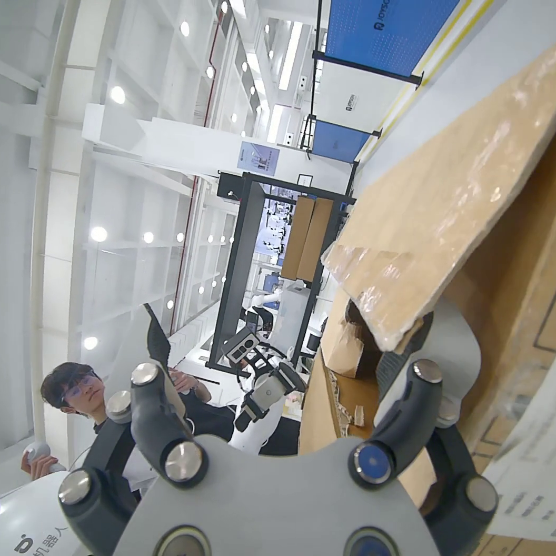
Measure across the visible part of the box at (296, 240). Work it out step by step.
Physical size ≈ 30.6 cm
Edges: (287, 278), (307, 196)
Size in pixels = √((307 - 287)² + (278 - 196)²) = 84 px
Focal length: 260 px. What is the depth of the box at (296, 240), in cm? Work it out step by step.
Depth = focal length · physical size / size in pixels = 260 · 30.6 / 84 = 94.7 cm
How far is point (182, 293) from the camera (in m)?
5.367
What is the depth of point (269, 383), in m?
0.435
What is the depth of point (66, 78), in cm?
237.2
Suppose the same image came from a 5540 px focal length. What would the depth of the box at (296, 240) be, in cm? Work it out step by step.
Depth = focal length · physical size / size in pixels = 5540 · 30.6 / 84 = 2018.1 cm
